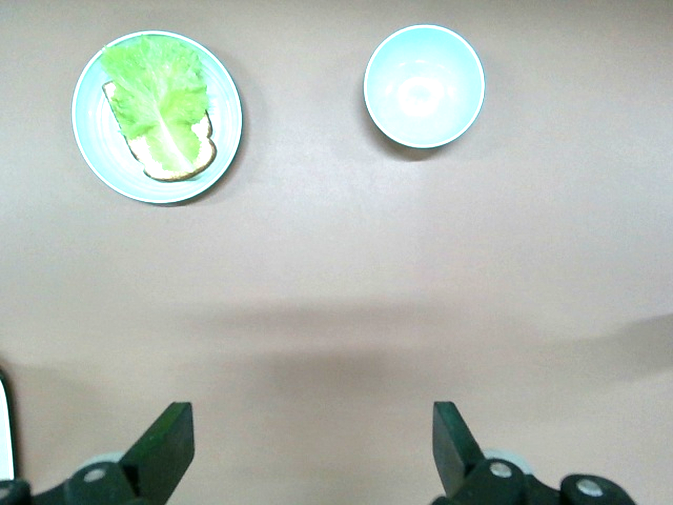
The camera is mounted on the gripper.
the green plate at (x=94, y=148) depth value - 0.491 meters.
